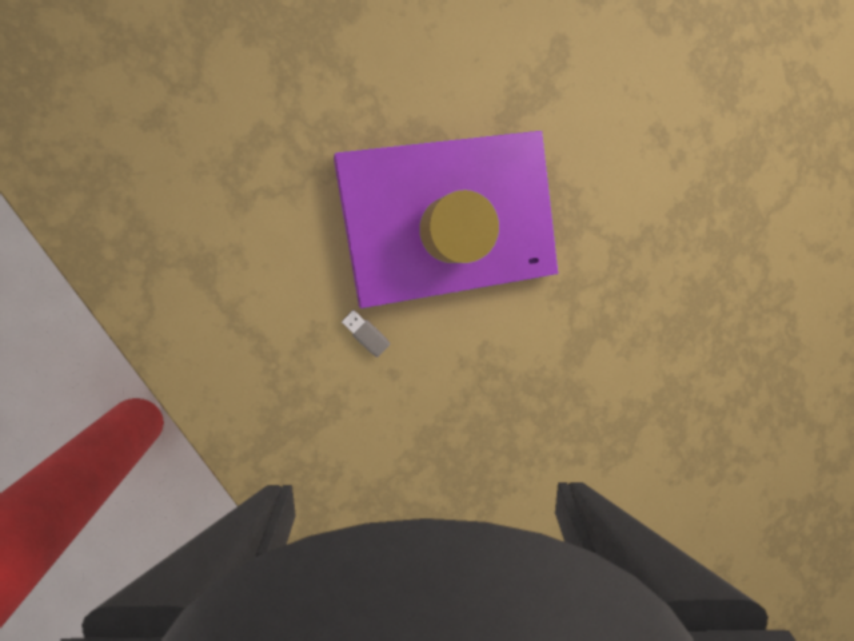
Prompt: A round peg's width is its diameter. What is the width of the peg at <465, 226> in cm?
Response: 5 centimetres.

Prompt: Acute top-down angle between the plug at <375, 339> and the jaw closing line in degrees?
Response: 45 degrees.

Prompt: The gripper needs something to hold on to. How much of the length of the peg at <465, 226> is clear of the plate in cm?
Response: 3 centimetres.

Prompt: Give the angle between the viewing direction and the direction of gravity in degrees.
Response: 15 degrees.

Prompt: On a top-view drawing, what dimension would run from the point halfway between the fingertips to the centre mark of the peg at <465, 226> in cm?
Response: 11 centimetres.

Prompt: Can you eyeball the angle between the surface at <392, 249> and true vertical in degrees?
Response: 90 degrees.

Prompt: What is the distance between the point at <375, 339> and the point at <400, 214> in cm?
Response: 9 centimetres.

